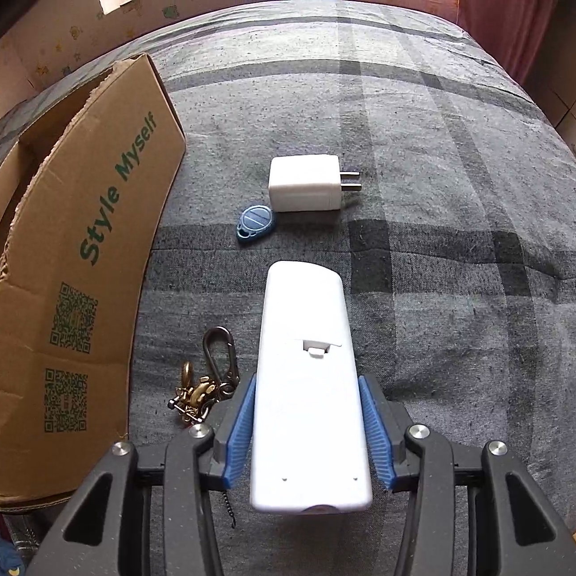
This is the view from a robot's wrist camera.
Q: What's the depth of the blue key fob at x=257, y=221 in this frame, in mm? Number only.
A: 185
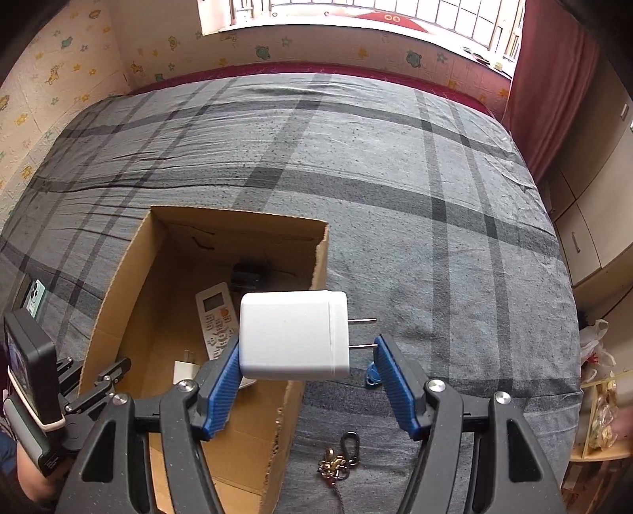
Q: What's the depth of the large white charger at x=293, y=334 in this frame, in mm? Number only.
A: 104
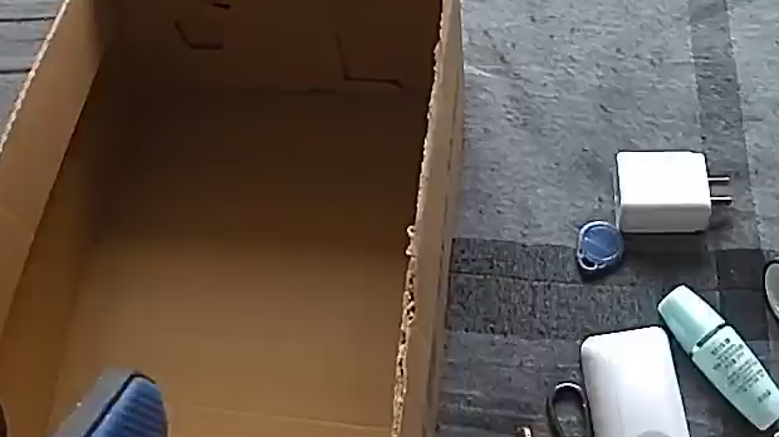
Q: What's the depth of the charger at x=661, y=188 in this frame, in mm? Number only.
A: 419
